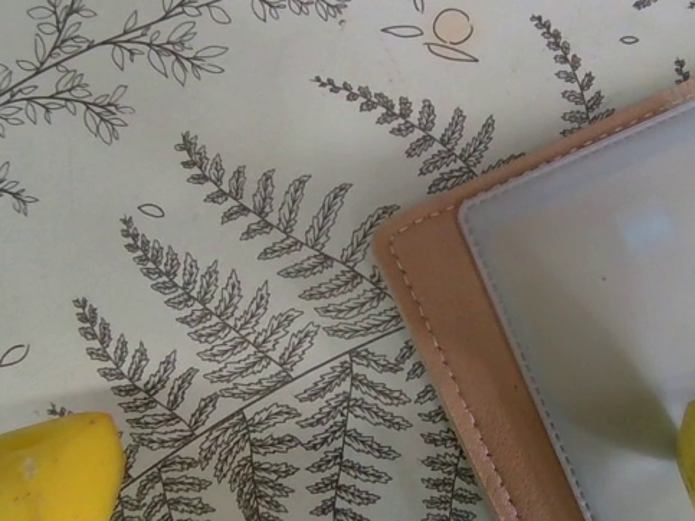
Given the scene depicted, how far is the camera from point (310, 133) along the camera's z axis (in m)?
0.108

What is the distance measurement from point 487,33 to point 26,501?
105mm

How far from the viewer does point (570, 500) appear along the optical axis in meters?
0.100

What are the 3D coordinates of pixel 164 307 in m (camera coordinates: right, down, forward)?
(-0.035, 0.009, 0.111)

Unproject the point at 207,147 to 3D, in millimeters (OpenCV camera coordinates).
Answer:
(-27, -22, 110)

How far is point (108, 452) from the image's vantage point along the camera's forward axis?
0.097 meters

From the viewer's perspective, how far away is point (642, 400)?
98mm

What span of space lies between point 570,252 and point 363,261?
3.8 centimetres

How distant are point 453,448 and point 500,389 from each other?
14mm

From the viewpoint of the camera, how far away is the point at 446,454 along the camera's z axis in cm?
10.5

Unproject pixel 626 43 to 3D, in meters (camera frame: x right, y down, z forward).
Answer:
(0.053, -0.041, 0.100)

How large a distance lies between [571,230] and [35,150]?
105 millimetres

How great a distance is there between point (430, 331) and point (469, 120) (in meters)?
0.040

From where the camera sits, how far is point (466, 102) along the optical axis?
104mm

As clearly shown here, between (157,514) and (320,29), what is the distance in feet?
0.321

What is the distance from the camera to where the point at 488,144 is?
0.104 m

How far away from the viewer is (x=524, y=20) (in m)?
0.103

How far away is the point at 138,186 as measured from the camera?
0.366 ft
